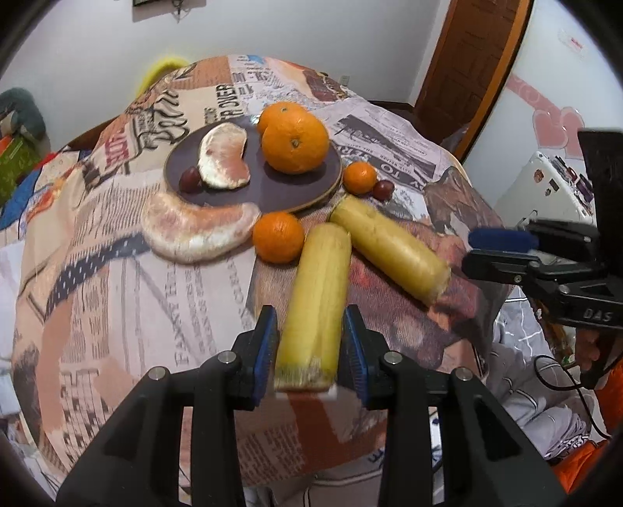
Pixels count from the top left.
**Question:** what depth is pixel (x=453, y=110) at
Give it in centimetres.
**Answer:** That's 155.2 cm.

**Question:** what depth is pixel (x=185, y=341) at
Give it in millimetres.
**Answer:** Depth: 130 mm.

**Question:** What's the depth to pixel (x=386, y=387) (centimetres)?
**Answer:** The depth is 6.7 cm.

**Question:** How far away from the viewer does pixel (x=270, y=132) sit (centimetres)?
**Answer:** Approximately 20.6 cm.

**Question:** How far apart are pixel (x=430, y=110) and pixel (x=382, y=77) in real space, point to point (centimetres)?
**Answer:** Somewhere around 55.4 cm.

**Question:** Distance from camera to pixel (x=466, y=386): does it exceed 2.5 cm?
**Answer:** Yes

